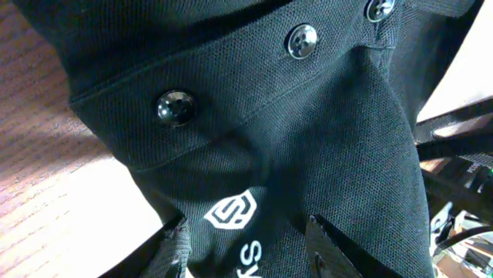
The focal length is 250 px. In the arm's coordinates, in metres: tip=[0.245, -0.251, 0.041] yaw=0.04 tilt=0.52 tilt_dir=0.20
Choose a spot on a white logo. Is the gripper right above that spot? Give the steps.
White logo: at (229, 210)
Spot straight below the gripper: (238, 219)
Error right in the picture: about -0.003 m
Error up in the picture: about 0.005 m
Picture right, in the arm's axes = (cos(yaw), sin(yaw)) = (cos(0.04), sin(0.04)) = (0.999, 0.040)
Picture up, in the arm's axes = (-sin(yaw), cos(yaw)) = (-0.040, 0.999)
Move = error right * picture right + error up * picture up = -0.003 * (0.999, 0.040) + 0.005 * (-0.040, 0.999) = (-0.003, 0.005) m
Target = tip + move = (0.245, -0.251) + (-0.003, 0.005) = (0.242, -0.246) m
Length of the move = sqrt((-0.003)^2 + 0.005^2) = 0.006 m
Lined up (within 0.02 m)? 0.006 < 0.02, so yes
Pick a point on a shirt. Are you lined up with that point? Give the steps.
Shirt: at (308, 139)
Spot straight below the gripper: (238, 219)
Error right in the picture: about 0.032 m
Error up in the picture: about 0.029 m
Picture right, in the arm's axes = (cos(yaw), sin(yaw)) = (cos(0.04), sin(0.04)) = (0.999, 0.040)
Picture up, in the arm's axes = (-sin(yaw), cos(yaw)) = (-0.040, 0.999)
Move = error right * picture right + error up * picture up = 0.032 * (0.999, 0.040) + 0.029 * (-0.040, 0.999) = (0.031, 0.030) m
Target = tip + move = (0.245, -0.251) + (0.031, 0.030) = (0.276, -0.221) m
Length of the move = sqrt(0.031^2 + 0.030^2) = 0.043 m
Lined up (within 0.02 m)? 0.043 >= 0.02, so no
